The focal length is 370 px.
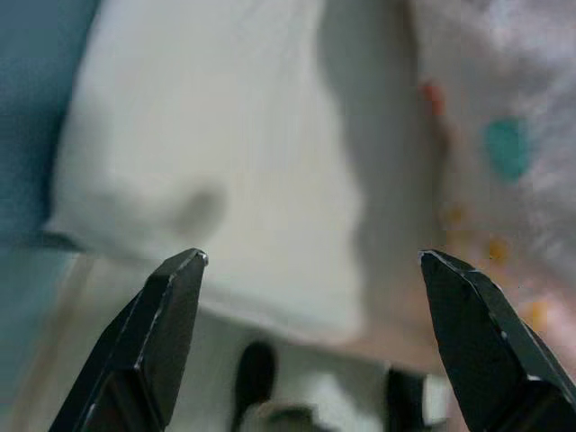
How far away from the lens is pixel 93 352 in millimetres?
69

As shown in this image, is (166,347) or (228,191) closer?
(166,347)

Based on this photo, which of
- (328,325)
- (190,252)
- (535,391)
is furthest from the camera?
(328,325)

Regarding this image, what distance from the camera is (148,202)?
27.4 cm

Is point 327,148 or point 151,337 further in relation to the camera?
point 327,148

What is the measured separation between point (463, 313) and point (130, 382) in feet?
0.242

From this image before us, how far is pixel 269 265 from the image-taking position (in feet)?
0.821

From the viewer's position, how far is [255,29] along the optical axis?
0.950 feet

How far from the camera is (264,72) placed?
285 millimetres

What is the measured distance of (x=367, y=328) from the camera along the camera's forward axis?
0.252 m

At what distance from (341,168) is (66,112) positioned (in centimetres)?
22.3

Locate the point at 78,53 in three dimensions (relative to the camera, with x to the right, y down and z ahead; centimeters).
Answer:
(-16.5, -12.6, 28.5)

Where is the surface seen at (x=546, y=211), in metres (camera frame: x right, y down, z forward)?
(0.112, -0.001, 0.157)

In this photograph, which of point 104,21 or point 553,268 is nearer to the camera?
point 553,268

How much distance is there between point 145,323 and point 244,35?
0.887 feet

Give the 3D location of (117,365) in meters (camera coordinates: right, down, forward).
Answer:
(-0.031, 0.028, 0.066)

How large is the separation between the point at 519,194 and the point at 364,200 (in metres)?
0.108

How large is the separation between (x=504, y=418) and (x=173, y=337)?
0.231 ft

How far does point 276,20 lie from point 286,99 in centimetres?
6.7

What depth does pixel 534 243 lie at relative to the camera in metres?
0.163

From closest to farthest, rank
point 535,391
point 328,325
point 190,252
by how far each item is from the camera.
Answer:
point 535,391 < point 190,252 < point 328,325

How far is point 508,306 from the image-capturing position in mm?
79

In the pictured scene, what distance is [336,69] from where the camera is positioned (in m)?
0.285
